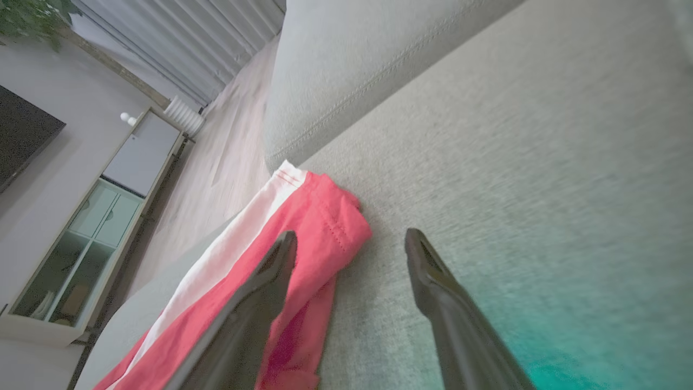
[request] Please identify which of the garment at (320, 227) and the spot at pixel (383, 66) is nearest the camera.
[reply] The garment at (320, 227).
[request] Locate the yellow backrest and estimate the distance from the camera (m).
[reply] Yellow backrest not visible.
